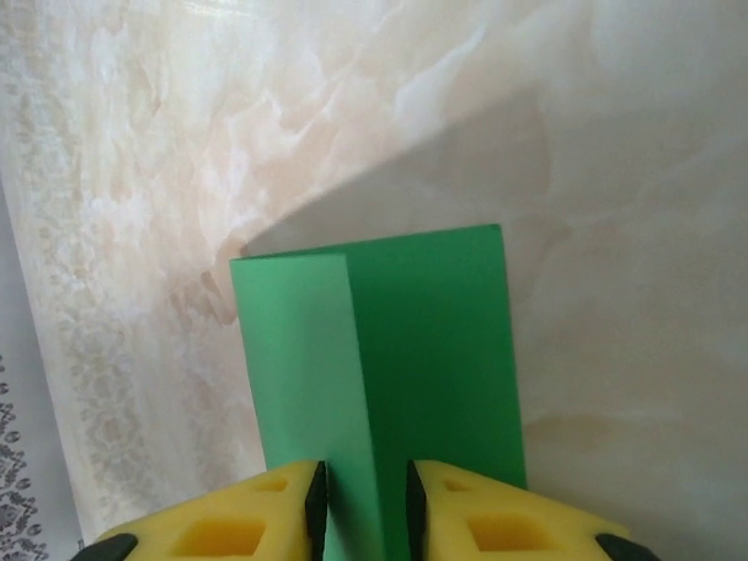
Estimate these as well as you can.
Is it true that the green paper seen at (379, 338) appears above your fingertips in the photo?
Yes
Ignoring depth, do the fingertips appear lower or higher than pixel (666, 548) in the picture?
Higher
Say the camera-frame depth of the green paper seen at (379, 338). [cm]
7.7cm
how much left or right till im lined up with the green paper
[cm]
Right 0.2cm
